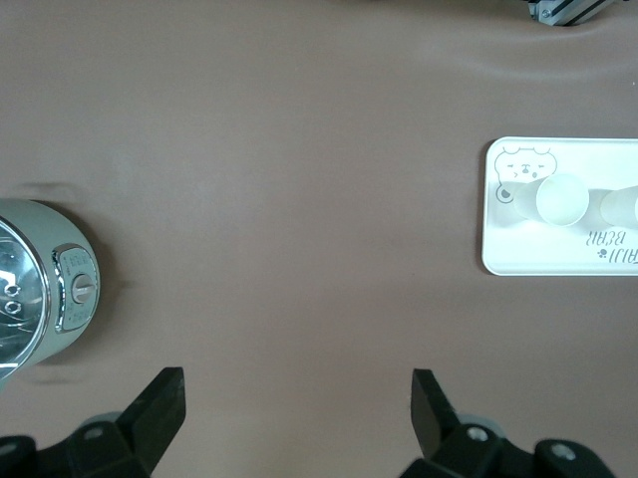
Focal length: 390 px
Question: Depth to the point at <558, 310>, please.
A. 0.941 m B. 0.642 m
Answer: B. 0.642 m

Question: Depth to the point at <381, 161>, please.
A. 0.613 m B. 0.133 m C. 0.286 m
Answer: A. 0.613 m

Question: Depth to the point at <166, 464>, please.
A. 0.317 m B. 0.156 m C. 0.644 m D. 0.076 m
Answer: C. 0.644 m

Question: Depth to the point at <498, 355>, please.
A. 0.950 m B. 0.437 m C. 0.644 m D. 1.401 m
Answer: C. 0.644 m

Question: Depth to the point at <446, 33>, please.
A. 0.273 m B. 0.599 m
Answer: B. 0.599 m

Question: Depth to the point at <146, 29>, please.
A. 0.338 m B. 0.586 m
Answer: B. 0.586 m

